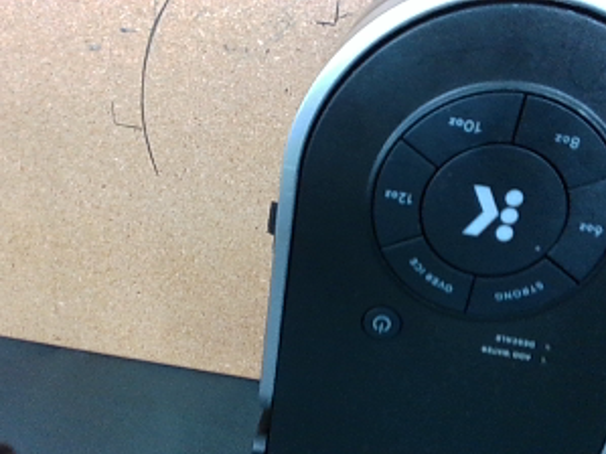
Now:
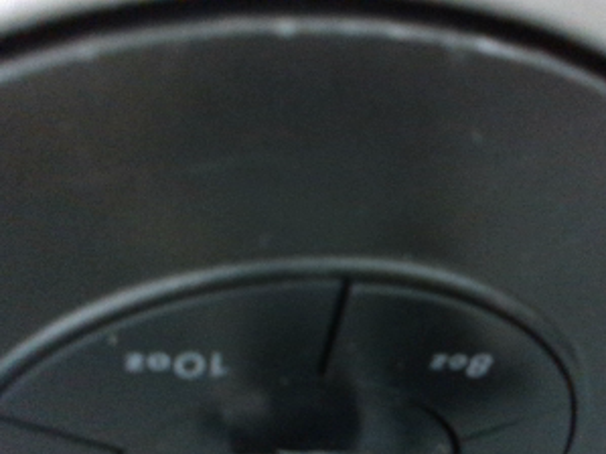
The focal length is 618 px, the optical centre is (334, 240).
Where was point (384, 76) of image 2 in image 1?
[541, 20]
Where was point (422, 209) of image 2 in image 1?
[552, 67]
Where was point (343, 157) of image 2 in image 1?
[528, 46]
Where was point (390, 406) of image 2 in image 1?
[538, 161]
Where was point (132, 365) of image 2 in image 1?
[451, 122]
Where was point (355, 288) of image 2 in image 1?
[528, 97]
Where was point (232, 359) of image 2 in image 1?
[483, 125]
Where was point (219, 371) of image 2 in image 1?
[478, 130]
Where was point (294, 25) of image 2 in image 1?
[518, 6]
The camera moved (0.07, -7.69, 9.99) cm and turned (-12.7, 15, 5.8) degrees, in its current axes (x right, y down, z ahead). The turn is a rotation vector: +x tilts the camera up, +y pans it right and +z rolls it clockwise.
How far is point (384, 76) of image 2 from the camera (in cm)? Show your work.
Match in image 1: (541, 20)
Lens distortion: small
Corrected for the turn = (541, 20) rotated by (12.7, -15, -5.8) degrees = (353, -149)
Parallax in y = -149 - 76 = -225 px
Pixels from centre = -149 - 240 = -389 px
Depth = (focal length × move down - pixels from centre × move ahead) / parallax = (618 × (-7.69) - (-389) × 9.99) / (-225) = (-4752.42 - (-3886.11)) / (-225) = -866.31 / (-225) = 3.9 cm
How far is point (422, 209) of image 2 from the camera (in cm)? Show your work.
Match in image 1: (552, 67)
Lens distortion: small
Corrected for the turn = (552, 67) rotated by (12.7, -15, -5.8) degrees = (367, -94)
Parallax in y = -94 - 209 = -303 px
Pixels from centre = -94 - 240 = -334 px
Depth = (focal length × move down - pixels from centre × move ahead) / parallax = (618 × (-7.69) - (-334) × 9.99) / (-303) = (-4752.42 - (-3336.66)) / (-303) = -1415.76 / (-303) = 4.7 cm
